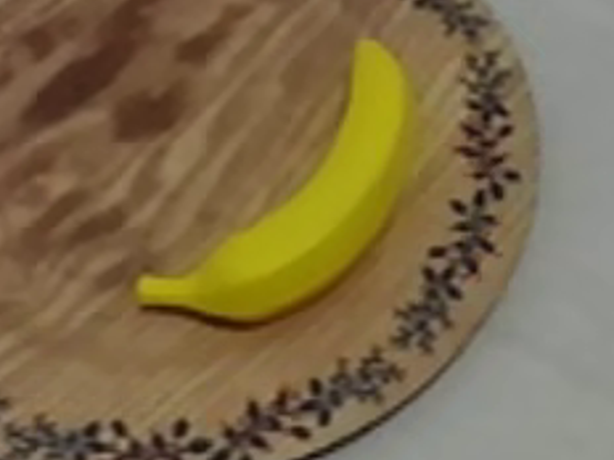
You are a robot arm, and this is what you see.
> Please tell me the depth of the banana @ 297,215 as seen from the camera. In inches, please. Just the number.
15
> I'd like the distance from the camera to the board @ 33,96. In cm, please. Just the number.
44
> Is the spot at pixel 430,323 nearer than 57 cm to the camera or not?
Yes
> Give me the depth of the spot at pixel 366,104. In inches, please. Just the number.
16
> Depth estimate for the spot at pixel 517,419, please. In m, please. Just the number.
0.37
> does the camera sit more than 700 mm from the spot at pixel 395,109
No
